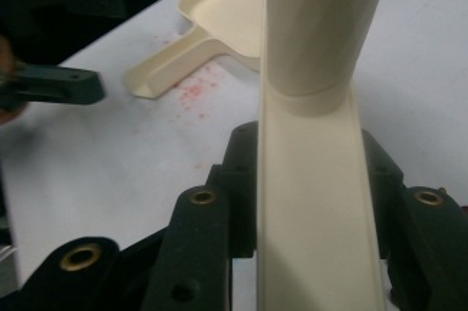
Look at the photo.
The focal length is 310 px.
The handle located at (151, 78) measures 3 centimeters across.
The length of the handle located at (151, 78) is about 8 centimeters.
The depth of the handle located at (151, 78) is 26 centimeters.
